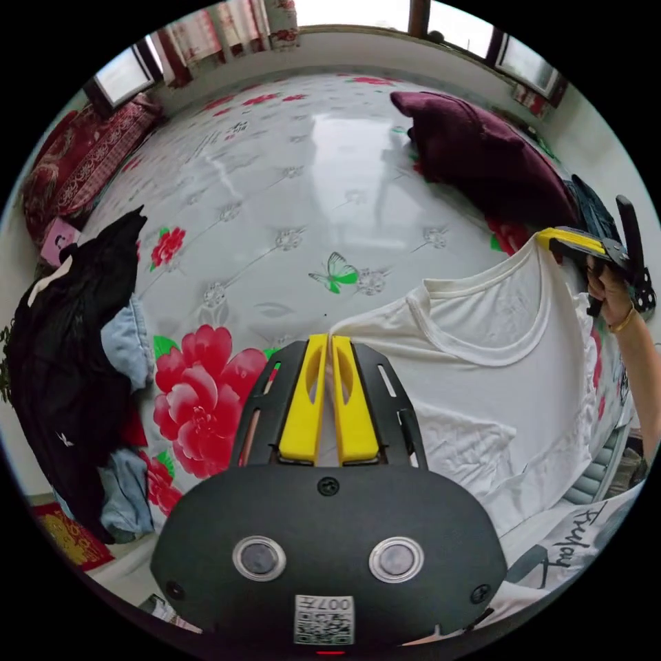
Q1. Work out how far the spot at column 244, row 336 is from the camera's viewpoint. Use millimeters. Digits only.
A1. 237

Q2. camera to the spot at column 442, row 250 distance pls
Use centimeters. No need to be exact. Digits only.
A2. 25

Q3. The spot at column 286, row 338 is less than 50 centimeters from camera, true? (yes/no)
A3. yes

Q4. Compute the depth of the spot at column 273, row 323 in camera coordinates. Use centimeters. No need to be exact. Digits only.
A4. 24

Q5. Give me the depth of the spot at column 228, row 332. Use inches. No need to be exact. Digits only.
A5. 9

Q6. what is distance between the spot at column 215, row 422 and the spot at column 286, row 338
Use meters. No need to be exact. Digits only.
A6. 0.16

